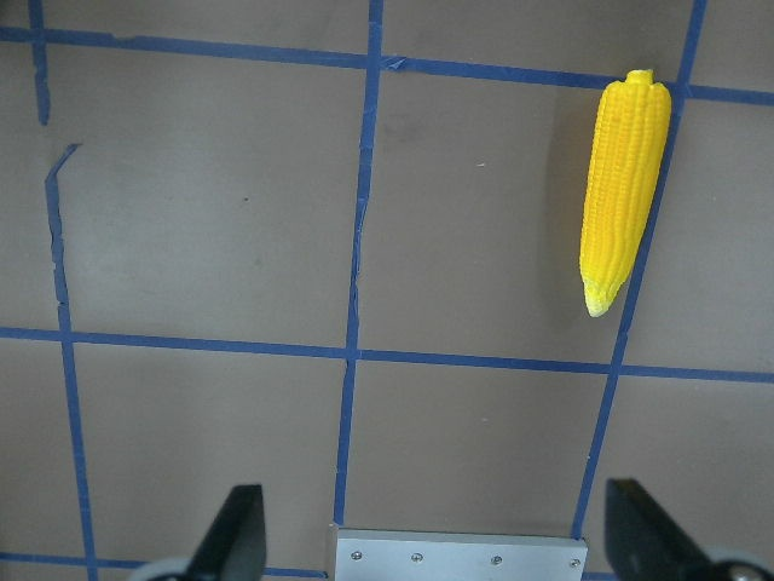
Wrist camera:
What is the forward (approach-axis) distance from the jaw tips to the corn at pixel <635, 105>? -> 24.6 centimetres
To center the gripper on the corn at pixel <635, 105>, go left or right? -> right
